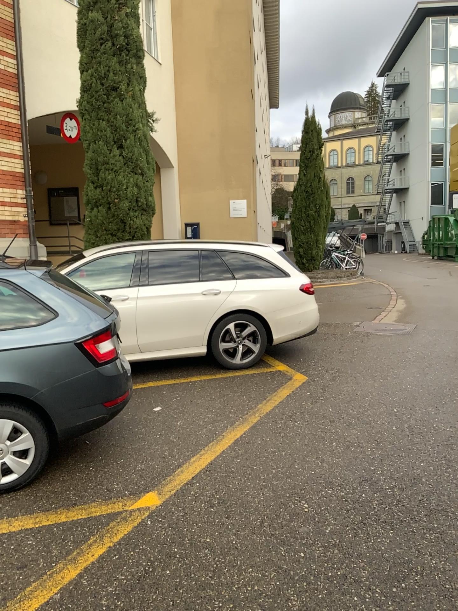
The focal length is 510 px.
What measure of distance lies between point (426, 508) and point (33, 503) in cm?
230

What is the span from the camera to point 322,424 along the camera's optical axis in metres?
4.08

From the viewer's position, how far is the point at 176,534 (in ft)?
8.91

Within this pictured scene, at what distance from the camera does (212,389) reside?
497 cm

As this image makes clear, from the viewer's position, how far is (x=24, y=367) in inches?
125

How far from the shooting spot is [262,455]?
11.8 ft

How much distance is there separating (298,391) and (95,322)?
2.12m

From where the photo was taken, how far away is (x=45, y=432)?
333 centimetres

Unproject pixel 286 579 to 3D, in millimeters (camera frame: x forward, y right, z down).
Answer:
(2369, 271, 1306)

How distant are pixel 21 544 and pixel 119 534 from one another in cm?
50

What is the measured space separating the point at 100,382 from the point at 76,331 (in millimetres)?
375

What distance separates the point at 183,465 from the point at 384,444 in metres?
1.46

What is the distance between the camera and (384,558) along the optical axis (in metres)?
2.49

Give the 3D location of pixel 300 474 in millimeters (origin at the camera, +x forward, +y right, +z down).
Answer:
(3314, 472, 1145)

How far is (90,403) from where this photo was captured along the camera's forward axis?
3.43 m

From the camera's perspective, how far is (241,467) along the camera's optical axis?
11.3 feet

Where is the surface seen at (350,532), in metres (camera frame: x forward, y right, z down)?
(2.70, 0.65, 1.24)

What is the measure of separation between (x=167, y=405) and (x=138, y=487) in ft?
4.49
